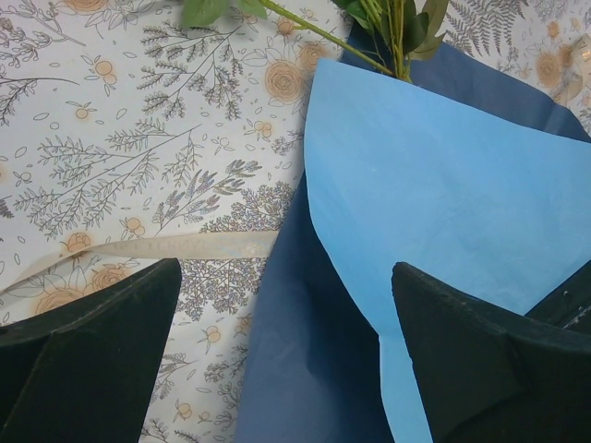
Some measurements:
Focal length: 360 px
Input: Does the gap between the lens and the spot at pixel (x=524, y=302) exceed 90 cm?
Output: No
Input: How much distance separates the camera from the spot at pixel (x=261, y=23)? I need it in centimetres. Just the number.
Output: 34.0
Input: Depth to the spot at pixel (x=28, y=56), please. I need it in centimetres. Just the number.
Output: 27.9
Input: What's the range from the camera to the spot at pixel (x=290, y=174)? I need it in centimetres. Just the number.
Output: 34.7
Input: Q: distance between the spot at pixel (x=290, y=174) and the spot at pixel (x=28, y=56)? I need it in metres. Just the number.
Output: 0.232
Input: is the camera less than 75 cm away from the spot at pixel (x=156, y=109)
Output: Yes
